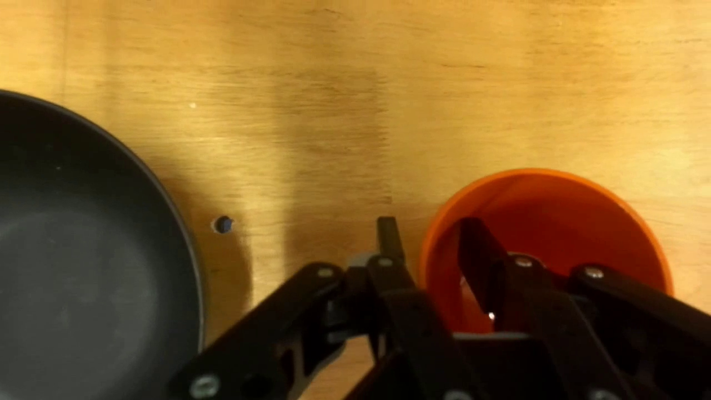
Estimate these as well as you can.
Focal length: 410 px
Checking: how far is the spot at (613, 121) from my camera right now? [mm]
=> Somewhere near 241 millimetres.
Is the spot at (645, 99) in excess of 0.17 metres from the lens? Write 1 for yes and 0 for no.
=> 1
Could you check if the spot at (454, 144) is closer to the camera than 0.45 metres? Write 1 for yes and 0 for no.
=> 1
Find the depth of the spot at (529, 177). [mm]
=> Close to 157 millimetres.
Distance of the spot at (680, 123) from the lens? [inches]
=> I'd estimate 9.6 inches.
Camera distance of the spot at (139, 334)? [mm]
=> Depth: 205 millimetres.
